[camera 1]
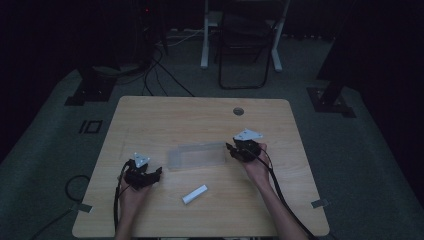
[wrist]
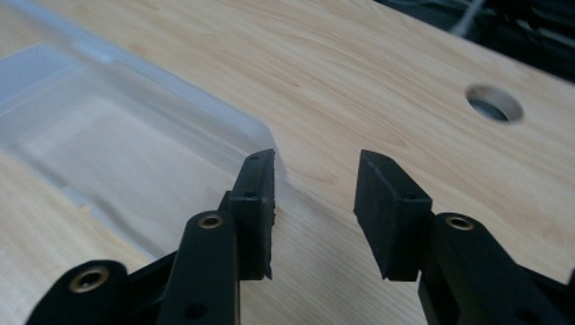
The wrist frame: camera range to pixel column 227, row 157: 20 cm
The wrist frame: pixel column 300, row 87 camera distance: 25 cm
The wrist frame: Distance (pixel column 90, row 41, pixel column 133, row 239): 20 cm
